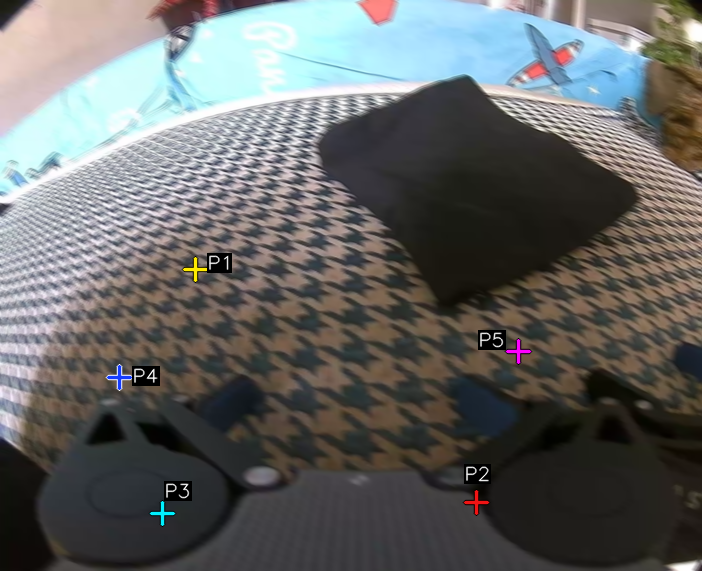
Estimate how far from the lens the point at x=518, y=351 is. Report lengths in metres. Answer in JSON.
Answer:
{"answer_m": 0.154}
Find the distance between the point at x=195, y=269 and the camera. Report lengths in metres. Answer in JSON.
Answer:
{"answer_m": 0.209}
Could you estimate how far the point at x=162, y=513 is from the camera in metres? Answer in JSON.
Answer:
{"answer_m": 0.041}
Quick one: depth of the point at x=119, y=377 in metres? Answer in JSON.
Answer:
{"answer_m": 0.154}
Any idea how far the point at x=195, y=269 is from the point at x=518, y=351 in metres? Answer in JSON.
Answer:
{"answer_m": 0.210}
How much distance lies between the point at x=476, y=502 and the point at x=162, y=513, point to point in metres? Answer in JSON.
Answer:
{"answer_m": 0.058}
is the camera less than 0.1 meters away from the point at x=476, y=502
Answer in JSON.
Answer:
{"answer": true}
